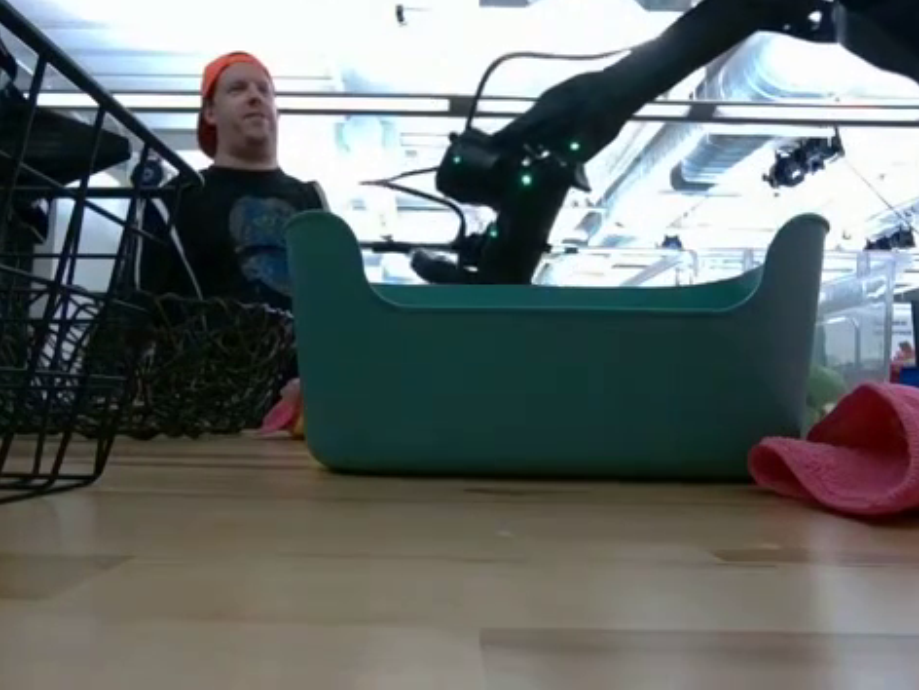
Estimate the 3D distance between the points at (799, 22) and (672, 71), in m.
0.105
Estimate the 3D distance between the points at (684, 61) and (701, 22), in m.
0.031
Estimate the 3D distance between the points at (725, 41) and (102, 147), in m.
0.495
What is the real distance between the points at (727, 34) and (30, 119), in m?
0.526
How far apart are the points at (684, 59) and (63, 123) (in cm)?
48.0
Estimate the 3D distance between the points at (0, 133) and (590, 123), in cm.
45.0
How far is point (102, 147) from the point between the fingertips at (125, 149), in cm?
1.4
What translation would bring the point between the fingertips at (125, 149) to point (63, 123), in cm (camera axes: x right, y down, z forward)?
-3.0, -1.1, -1.7
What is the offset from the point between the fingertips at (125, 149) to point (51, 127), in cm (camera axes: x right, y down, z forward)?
-3.6, -0.7, -1.9
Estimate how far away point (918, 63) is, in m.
0.458
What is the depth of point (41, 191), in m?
0.409
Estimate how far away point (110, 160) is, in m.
0.406
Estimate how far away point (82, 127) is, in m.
0.398
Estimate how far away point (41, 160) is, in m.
0.383
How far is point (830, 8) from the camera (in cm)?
52.8
